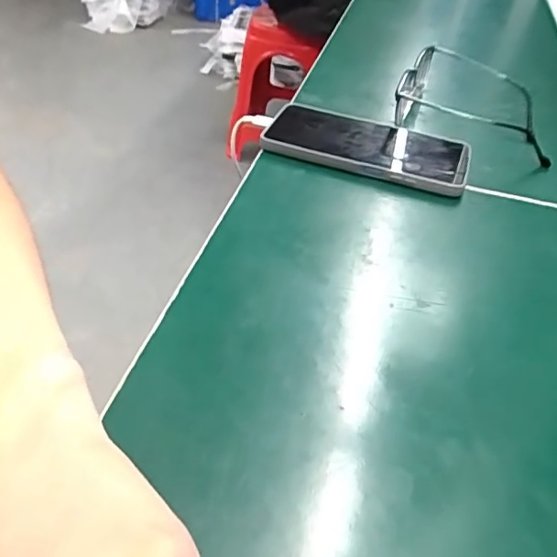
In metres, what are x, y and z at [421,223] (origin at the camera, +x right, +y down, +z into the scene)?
(0.102, -0.040, 0.373)

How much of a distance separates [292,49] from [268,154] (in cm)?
118.1

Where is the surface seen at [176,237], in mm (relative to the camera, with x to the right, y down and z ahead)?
(-279, -111, 1429)

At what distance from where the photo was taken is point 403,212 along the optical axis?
0.380 m

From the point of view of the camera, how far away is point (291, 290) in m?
0.315

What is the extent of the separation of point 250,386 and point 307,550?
82mm

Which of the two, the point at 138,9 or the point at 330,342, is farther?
the point at 138,9

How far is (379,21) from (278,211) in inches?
19.62

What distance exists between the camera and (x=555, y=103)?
0.546 metres

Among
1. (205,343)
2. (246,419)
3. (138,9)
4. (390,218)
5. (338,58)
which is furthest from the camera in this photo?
(138,9)

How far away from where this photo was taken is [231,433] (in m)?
0.243

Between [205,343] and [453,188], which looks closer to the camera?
[205,343]

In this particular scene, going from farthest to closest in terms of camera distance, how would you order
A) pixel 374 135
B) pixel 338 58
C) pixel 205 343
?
pixel 338 58 → pixel 374 135 → pixel 205 343

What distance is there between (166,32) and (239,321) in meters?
2.532

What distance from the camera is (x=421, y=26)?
718 millimetres

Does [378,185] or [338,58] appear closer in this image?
[378,185]

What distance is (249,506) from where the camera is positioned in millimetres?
218

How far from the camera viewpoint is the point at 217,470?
23.0 cm

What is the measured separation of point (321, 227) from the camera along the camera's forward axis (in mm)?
363

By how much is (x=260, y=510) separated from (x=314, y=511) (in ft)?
0.074

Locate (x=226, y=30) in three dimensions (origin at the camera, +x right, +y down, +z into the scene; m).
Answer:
(-0.209, -1.001, 2.112)

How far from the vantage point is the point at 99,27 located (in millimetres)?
2448

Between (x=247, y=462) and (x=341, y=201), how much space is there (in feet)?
0.709
